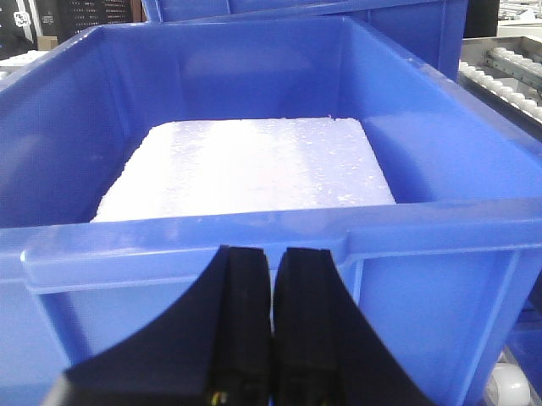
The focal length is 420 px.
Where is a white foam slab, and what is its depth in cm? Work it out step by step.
Position in the image: (246, 168)
Edges: (121, 173), (375, 157)
Span in pixels = √((375 - 121)² + (173 - 157)²) = 255 px
True span ≈ 24.6 cm
Distance = focal length · true span / span in pixels = 420 · 24.6 / 255 = 40.5 cm
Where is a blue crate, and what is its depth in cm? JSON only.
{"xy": [280, 237], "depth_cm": 15.7}
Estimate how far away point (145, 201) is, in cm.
35.4
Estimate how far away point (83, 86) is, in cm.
46.3
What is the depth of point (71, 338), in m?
0.191
